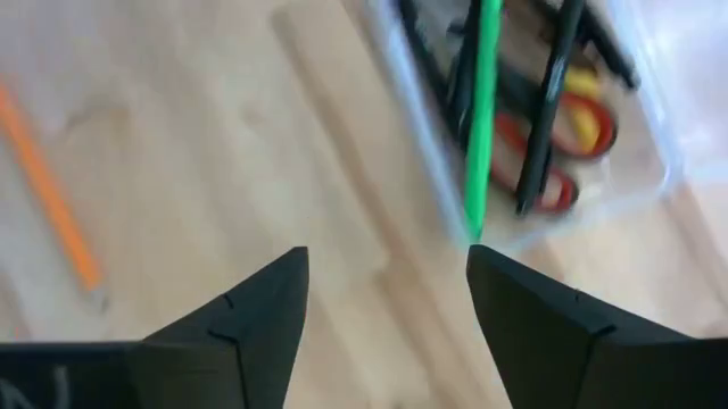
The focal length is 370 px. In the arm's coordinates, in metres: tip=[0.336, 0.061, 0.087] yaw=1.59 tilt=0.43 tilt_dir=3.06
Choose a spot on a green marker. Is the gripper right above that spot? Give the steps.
Green marker: pixel (487, 114)
Where the gripper would land: (374, 250)
Error right in the picture: about 0.058 m
Error up in the picture: about 0.072 m
Picture right, in the arm's axes = (cos(yaw), sin(yaw)) = (cos(1.59), sin(1.59)) = (-0.019, 1.000)
Picture up, in the arm's axes = (-sin(yaw), cos(yaw)) = (-1.000, -0.019)
Move = error right * picture right + error up * picture up = 0.058 * (-0.019, 1.000) + 0.072 * (-1.000, -0.019) = (-0.073, 0.057) m
Goal = tip + move = (0.336, 0.061) + (-0.073, 0.057) = (0.263, 0.118) m
Distance to move = sqrt((-0.073)^2 + 0.057^2) = 0.093 m
Lined up (within 0.02 m)? 0.093 >= 0.02, so no
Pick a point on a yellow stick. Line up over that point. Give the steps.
Yellow stick: pixel (582, 83)
Where the gripper would land: (374, 250)
Error right in the picture: about 0.123 m
Error up in the picture: about 0.098 m
Picture right, in the arm's axes = (cos(yaw), sin(yaw)) = (cos(1.59), sin(1.59)) = (-0.019, 1.000)
Picture up, in the arm's axes = (-sin(yaw), cos(yaw)) = (-1.000, -0.019)
Move = error right * picture right + error up * picture up = 0.123 * (-0.019, 1.000) + 0.098 * (-1.000, -0.019) = (-0.100, 0.121) m
Goal = tip + move = (0.336, 0.061) + (-0.100, 0.121) = (0.236, 0.182) m
Distance to move = sqrt((-0.100)^2 + 0.121^2) = 0.157 m
Lined up already (within 0.02 m)? 0.157 >= 0.02, so no
